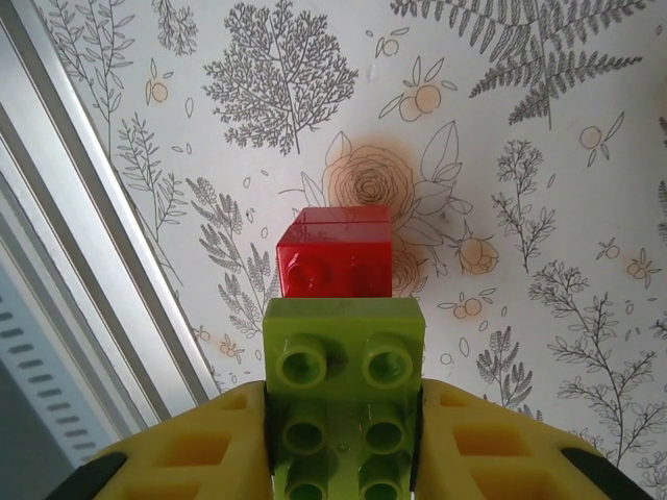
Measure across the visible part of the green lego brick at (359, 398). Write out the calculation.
Physical span ≈ 3.0 cm
Edges: (268, 398), (417, 398)
Span in the image = 417 − 268 = 149 px
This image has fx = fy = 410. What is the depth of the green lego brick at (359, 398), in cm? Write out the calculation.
Depth = focal length × physical span / span in the image = 410 × 3.0 / 149 = 8.3 cm
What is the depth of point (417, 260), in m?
0.190
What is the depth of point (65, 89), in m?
0.180
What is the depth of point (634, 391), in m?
0.201
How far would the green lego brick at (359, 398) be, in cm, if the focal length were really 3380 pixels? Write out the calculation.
Depth = focal length × physical span / span in the image = 3380 × 3.0 / 149 = 68.1 cm
